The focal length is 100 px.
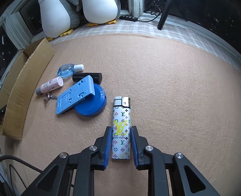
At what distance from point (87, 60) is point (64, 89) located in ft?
0.24

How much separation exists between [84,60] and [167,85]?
16.9cm

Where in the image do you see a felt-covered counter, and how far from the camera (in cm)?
(169, 88), 14.8 cm

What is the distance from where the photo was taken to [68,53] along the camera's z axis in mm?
215

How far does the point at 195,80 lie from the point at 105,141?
0.610 ft

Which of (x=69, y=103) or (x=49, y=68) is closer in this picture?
(x=69, y=103)

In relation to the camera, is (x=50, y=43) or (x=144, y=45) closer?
(x=144, y=45)

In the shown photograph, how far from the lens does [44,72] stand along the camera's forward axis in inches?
7.87

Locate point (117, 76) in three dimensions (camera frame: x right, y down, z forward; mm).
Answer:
(-4, -35, 164)

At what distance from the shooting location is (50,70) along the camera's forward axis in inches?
7.78

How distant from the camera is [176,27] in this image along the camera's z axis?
9.91 inches

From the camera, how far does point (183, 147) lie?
0.11 m

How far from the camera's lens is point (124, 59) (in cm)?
18.2

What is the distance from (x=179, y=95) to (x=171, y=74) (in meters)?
0.04

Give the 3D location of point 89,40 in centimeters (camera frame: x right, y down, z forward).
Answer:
(-8.1, -15.4, 22.7)

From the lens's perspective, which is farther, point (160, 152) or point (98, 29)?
point (98, 29)

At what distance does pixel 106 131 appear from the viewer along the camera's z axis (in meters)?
0.10

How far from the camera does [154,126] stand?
12.6 centimetres
